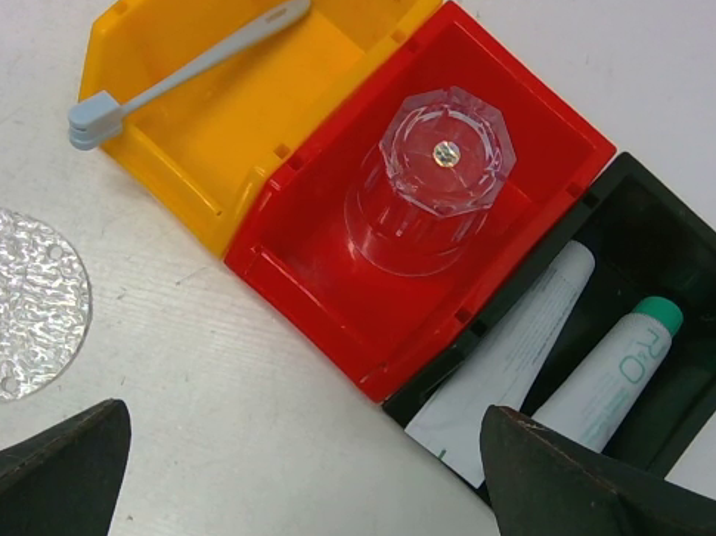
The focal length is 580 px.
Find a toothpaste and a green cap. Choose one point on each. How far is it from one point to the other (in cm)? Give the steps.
Toothpaste: pixel (517, 349), depth ≈ 31.3 cm
Green cap: pixel (659, 312), depth ≈ 33.8 cm
Offset across the image ≈ 9.5 cm
Depth offset = 33.8 − 31.3 = 2.5 cm
Distance = √(offset across the image² + depth offset²) = √(9.5² + 2.5²) = 9.8 cm
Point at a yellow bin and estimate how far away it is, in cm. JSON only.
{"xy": [216, 141], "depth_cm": 36.9}
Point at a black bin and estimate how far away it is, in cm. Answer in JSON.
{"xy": [709, 288], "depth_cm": 31.9}
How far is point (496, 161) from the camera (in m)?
0.283
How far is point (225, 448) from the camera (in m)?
0.350
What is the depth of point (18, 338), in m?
0.352
